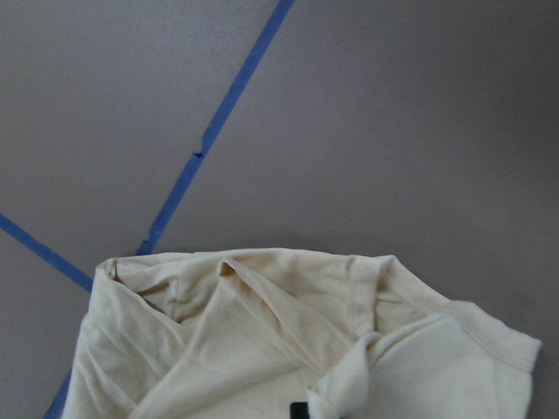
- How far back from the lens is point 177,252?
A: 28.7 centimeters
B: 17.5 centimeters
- A
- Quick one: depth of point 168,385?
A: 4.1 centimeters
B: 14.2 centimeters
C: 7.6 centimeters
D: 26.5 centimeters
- D
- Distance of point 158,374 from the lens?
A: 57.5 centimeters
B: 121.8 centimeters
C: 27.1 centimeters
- C
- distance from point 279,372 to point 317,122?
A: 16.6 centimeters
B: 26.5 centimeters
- A
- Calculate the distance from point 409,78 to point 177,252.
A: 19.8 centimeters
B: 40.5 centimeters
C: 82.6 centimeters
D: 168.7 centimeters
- A
